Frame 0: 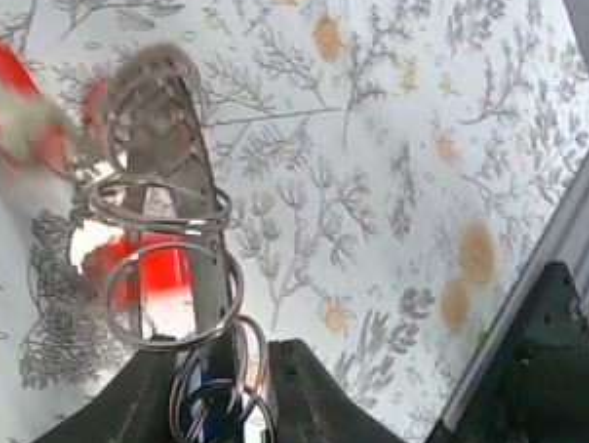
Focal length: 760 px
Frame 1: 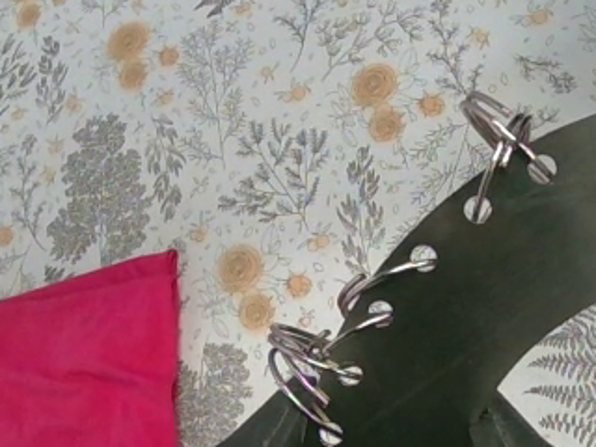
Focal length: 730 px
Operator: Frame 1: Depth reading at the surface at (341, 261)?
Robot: Estimated at 54.5 cm.
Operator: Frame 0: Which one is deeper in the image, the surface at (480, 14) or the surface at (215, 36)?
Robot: The surface at (480, 14) is the farther one.
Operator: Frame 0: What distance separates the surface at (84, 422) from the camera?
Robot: Around 9.5 cm.
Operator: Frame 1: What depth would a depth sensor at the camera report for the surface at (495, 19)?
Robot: It's about 57.6 cm away.
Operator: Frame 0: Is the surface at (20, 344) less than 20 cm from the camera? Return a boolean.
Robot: False
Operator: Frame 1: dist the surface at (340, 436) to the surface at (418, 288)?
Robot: 2.8 cm
